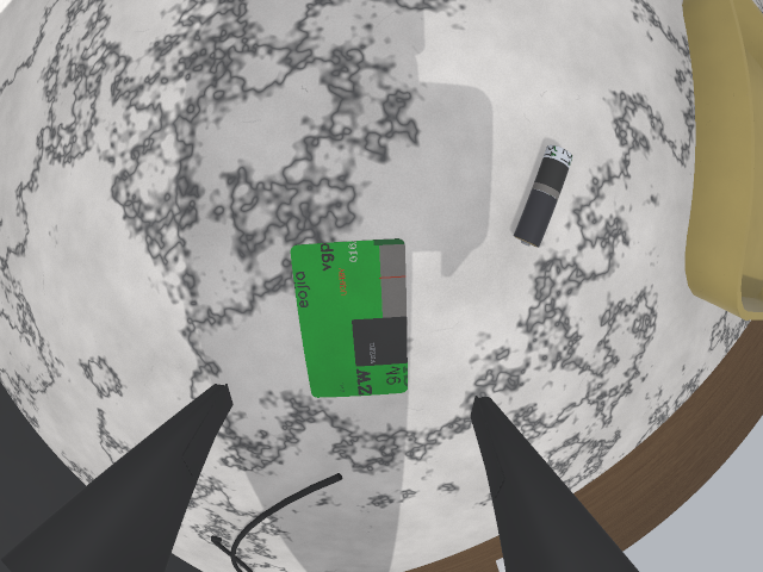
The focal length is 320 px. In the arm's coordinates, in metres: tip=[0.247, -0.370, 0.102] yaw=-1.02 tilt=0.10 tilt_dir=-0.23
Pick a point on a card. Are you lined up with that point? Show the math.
Card: at (353, 316)
Where the gripper would land: (351, 323)
Offset right in the image ≈ 0.000 m
Offset up in the image ≈ 0.004 m
Image right, in the arm's axes = (cos(yaw), sin(yaw)) = (cos(-1.02), sin(-1.02)) = (0.523, -0.852)
Image up, in the arm's axes = (-sin(yaw), cos(yaw)) = (0.852, 0.523)
Move = offset right · image right + offset up · image up = 0.000 · (0.523, -0.852) + 0.004 · (0.852, 0.523) = (0.003, 0.002) m
New position = tip + move = (0.247, -0.370) + (0.003, 0.002) = (0.250, -0.368) m
Length of the move = √(0.003² + 0.002²) = 0.004 m
Lined up (within 0.02 m)? 0.004 < 0.02, so yes
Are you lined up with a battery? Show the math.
Battery: at (544, 196)
Where the gripper would land: (351, 323)
Offset right in the image ≈ 0.088 m
Offset up in the image ≈ 0.068 m
Image right, in the arm's axes = (cos(yaw), sin(yaw)) = (cos(-1.02), sin(-1.02)) = (0.523, -0.852)
Image up, in the arm's axes = (-sin(yaw), cos(yaw)) = (0.852, 0.523)
Move = offset right · image right + offset up · image up = 0.088 · (0.523, -0.852) + 0.068 · (0.852, 0.523) = (0.104, -0.039) m
New position = tip + move = (0.247, -0.370) + (0.104, -0.039) = (0.351, -0.409) m
Length of the move = √(0.104² + (-0.039)²) = 0.111 m
Lined up (within 0.02 m)? 0.111 ≥ 0.02, so no
